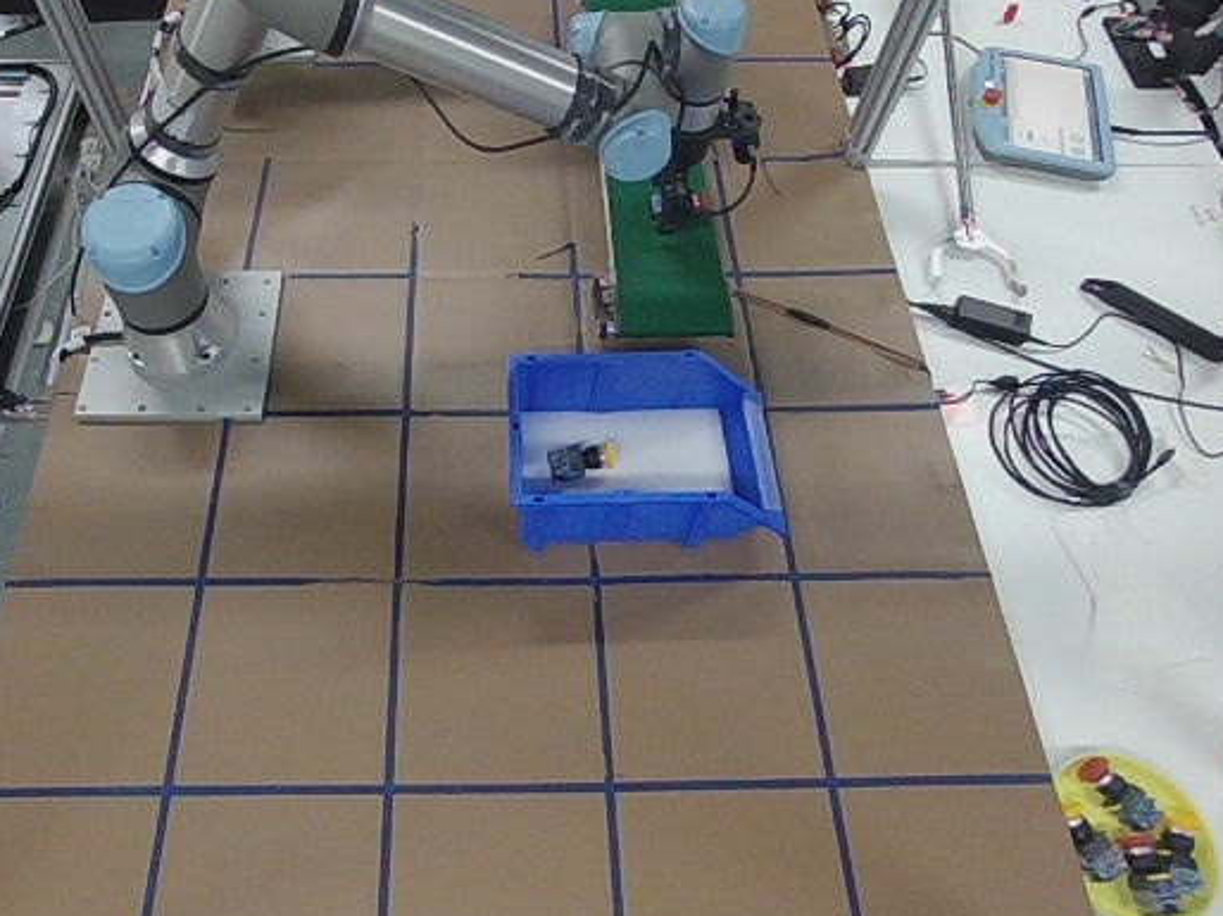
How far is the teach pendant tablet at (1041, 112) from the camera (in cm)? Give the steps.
Edge pixels: (969, 102), (1113, 123)
True span ≈ 24.1 cm
Span in pixels = √((1113 − 969)² + (123 − 102)²) = 146 px
Focal length ≈ 880 px
Distance from the camera = focal length × true span ÷ span in pixels = 880 × 24.1 ÷ 146 = 145.3 cm
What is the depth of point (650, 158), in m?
0.912
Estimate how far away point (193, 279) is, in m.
1.100
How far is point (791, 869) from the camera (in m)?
0.902
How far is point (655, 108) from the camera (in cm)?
90.3
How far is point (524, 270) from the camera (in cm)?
130.4
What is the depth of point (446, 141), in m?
1.431
